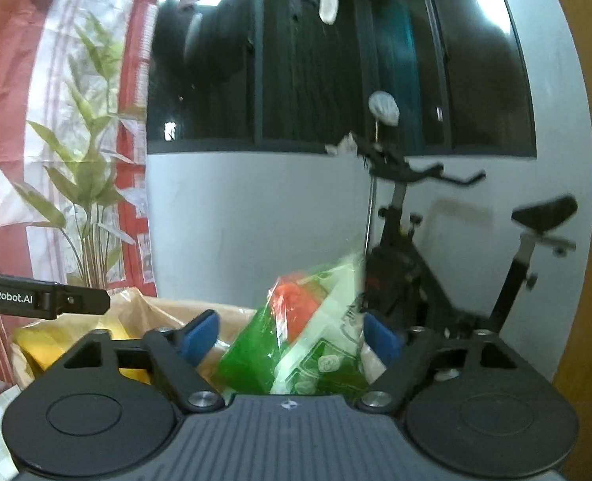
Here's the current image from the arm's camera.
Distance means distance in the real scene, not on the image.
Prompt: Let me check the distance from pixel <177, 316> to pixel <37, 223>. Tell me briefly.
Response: Estimated: 44.8 cm.

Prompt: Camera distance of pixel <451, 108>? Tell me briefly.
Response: Approximately 123.2 cm.

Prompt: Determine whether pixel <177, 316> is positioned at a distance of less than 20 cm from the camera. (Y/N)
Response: N

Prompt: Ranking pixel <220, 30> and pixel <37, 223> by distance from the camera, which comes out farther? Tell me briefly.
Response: pixel <220, 30>

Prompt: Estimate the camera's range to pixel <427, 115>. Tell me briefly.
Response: 142.1 cm.

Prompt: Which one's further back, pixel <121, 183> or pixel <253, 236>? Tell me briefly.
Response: Pixel <253, 236> is the farther one.

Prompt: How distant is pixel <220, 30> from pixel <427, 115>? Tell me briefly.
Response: roughly 120.1 cm

